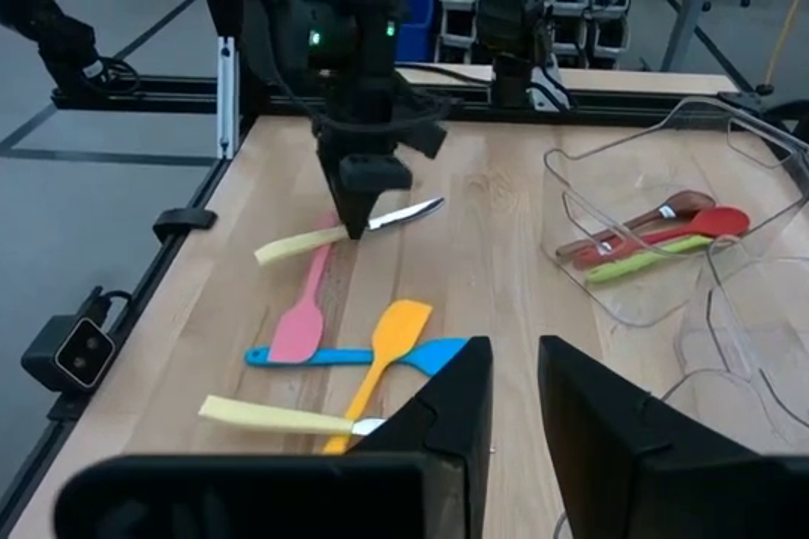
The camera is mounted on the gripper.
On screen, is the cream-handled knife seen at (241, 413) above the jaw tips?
no
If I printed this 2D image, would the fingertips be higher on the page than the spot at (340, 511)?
yes
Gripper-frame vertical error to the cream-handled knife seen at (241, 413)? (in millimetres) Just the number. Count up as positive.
-162
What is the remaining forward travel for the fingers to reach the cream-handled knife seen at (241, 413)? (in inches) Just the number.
7.7
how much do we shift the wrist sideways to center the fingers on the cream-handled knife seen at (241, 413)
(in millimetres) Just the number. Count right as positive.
-173
